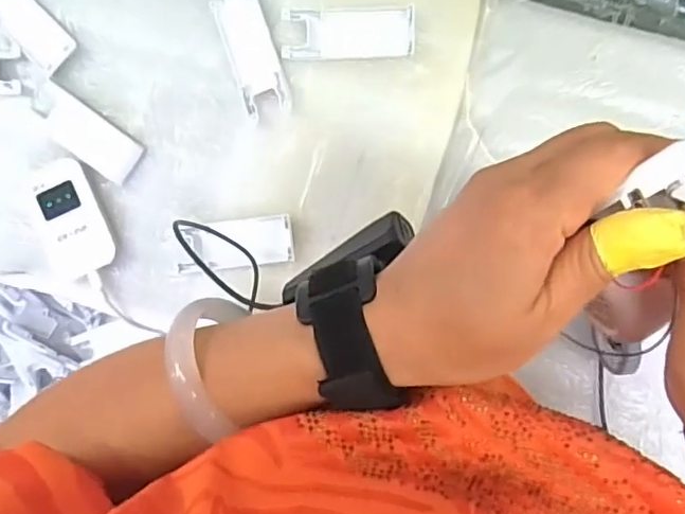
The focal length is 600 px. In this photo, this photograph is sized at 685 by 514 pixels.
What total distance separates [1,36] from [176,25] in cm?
16.1

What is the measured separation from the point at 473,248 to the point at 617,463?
103 millimetres

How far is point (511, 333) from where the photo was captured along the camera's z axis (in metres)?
0.206

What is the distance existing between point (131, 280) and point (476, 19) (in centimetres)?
36.4

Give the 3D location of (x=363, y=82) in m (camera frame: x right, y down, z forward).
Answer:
(0.017, -0.141, 0.481)

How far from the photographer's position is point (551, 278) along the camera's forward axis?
7.97 inches

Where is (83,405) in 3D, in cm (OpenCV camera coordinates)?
(-11.5, 6.6, 26.3)

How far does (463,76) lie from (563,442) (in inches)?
13.09

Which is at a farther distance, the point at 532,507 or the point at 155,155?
the point at 155,155

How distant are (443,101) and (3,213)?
396 millimetres

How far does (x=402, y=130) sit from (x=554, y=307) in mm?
308

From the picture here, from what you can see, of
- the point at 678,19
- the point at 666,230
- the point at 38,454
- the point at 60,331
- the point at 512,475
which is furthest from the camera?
the point at 60,331

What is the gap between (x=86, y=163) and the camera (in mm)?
511

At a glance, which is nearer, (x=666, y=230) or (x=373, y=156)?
(x=666, y=230)

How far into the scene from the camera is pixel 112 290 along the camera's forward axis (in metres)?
0.521

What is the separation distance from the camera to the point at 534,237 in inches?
7.60

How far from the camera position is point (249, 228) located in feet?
1.592

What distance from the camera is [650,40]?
0.474 m

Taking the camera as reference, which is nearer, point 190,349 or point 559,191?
point 559,191

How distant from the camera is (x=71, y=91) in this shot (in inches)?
20.24

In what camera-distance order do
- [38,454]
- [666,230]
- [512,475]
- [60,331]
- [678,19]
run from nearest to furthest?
[666,230]
[38,454]
[512,475]
[678,19]
[60,331]

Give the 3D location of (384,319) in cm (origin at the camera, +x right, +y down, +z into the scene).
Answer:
(1.6, 2.3, 22.4)

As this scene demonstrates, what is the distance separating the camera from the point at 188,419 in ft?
0.816
